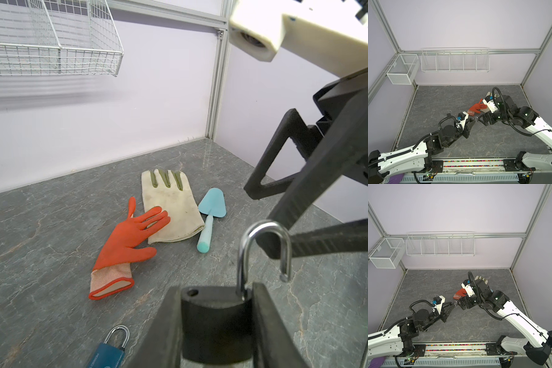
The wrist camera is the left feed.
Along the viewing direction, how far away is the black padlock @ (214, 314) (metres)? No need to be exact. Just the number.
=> 0.08
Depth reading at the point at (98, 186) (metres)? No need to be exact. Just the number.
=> 0.59
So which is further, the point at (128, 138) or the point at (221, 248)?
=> point at (128, 138)
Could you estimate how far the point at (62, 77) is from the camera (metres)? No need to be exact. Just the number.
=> 0.55
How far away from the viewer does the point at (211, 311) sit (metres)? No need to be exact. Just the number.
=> 0.08
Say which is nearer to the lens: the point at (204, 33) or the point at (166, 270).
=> point at (166, 270)
